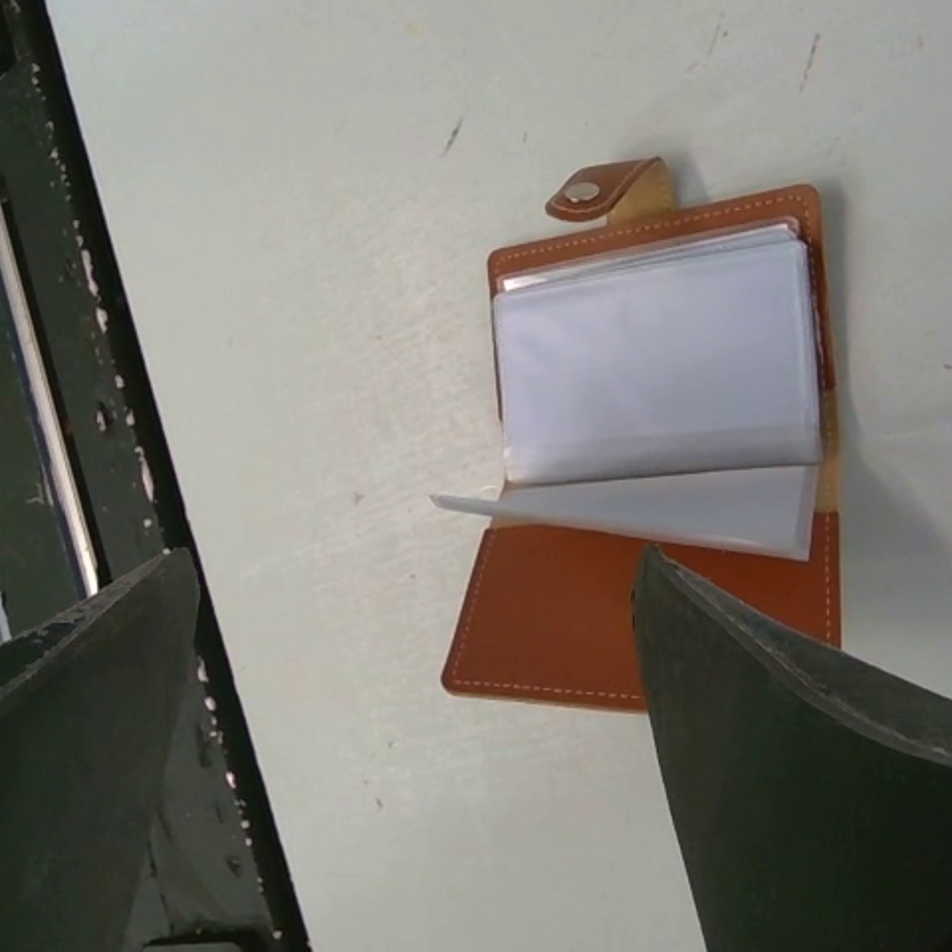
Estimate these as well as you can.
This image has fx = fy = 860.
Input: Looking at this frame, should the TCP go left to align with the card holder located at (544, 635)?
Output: No
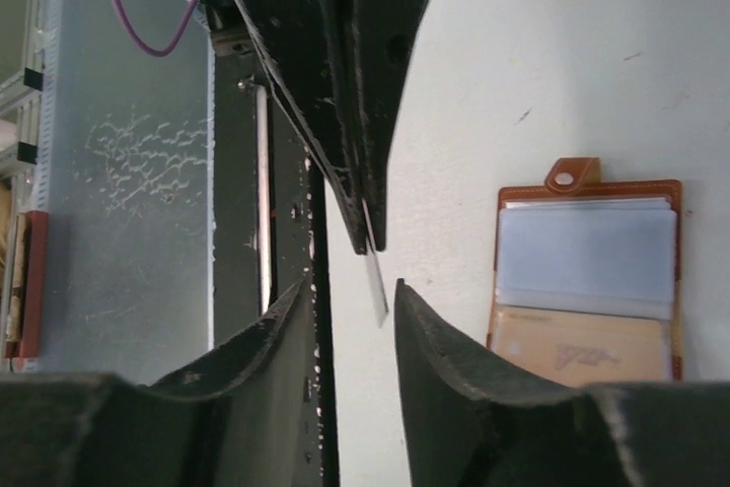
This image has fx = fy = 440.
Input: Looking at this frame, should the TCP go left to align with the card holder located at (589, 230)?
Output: No
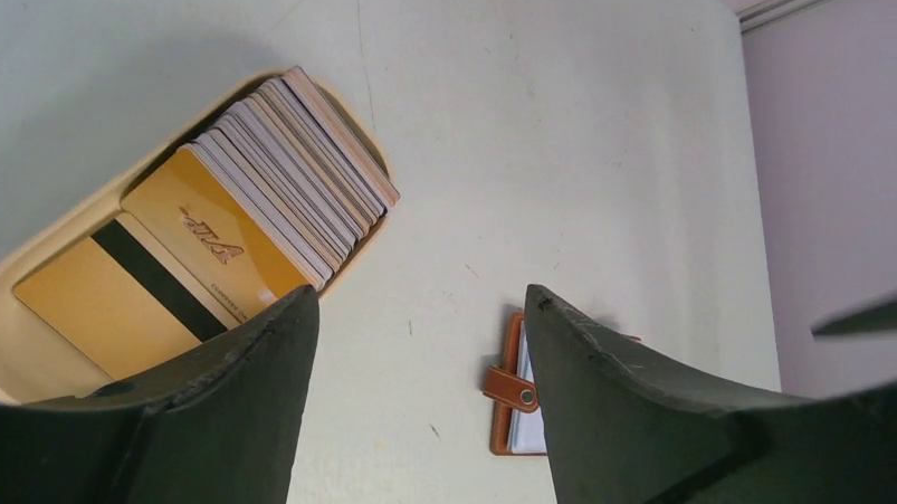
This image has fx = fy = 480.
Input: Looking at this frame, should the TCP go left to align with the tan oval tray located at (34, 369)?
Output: Yes
